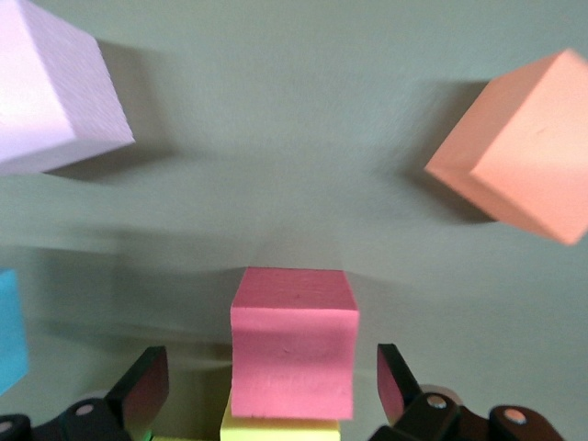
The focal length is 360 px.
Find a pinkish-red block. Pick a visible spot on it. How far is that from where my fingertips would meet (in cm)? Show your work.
Where the fingertips would meet: pixel (272, 351), depth ≈ 16.4 cm
Pinkish-red block: pixel (295, 339), depth ≈ 16.5 cm
Forward = object depth − fingertip depth = 16.5 − 16.4 = 0.1 cm
Right of the fingertips ≈ 1.0 cm
Down from the fingertips ≈ -0.5 cm
Distance = √(forward² + right² + down²) = √(0.1² + 1.0² + (-0.5)²) = 1.1 cm
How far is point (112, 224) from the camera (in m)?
0.221
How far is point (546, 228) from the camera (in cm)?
15.9
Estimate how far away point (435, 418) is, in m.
0.097
